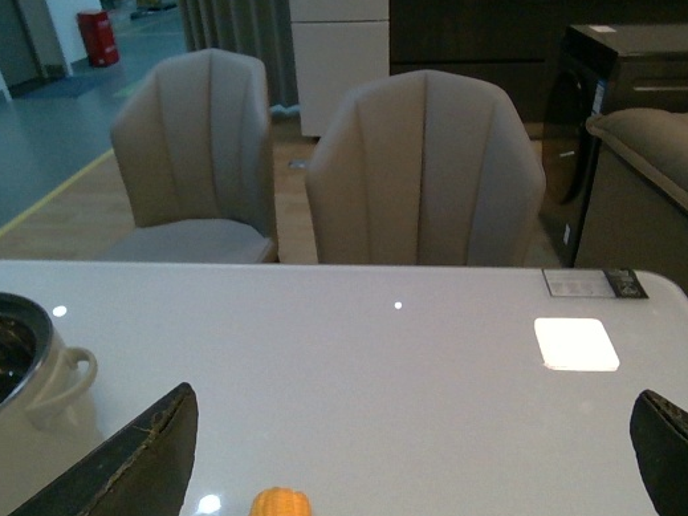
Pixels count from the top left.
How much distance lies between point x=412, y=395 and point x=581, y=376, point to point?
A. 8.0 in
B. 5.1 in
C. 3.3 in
A. 8.0 in

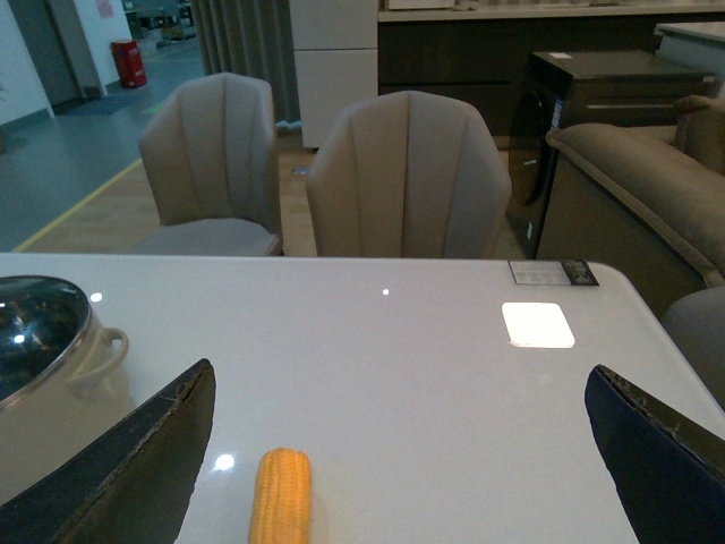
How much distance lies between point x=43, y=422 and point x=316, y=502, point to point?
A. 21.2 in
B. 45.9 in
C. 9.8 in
C. 9.8 in

